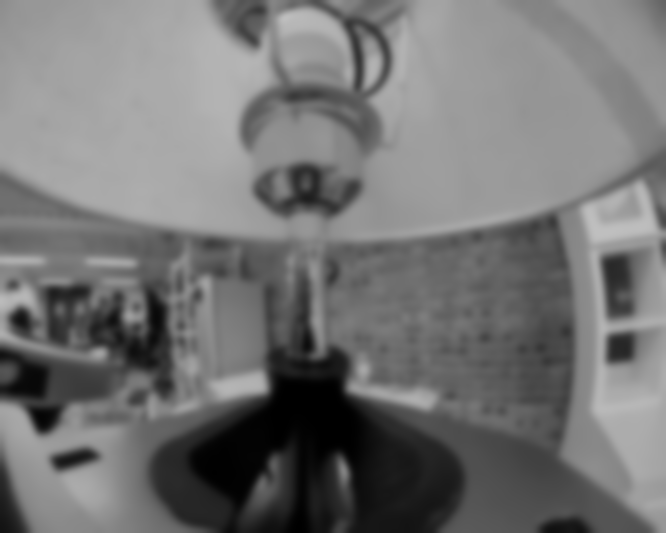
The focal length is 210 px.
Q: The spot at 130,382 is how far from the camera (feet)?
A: 7.3 ft.
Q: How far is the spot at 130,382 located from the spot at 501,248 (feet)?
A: 16.0 ft.
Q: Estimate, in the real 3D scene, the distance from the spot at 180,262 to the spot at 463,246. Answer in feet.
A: 8.4 ft.
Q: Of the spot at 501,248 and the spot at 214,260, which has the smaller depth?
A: The spot at 501,248.
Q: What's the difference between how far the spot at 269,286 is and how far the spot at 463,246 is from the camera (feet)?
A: 3.2 ft.
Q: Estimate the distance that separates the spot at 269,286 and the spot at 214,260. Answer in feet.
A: 2.4 ft.
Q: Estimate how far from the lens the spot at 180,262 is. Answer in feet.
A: 6.6 ft.
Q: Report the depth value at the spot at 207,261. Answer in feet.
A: 6.7 ft.
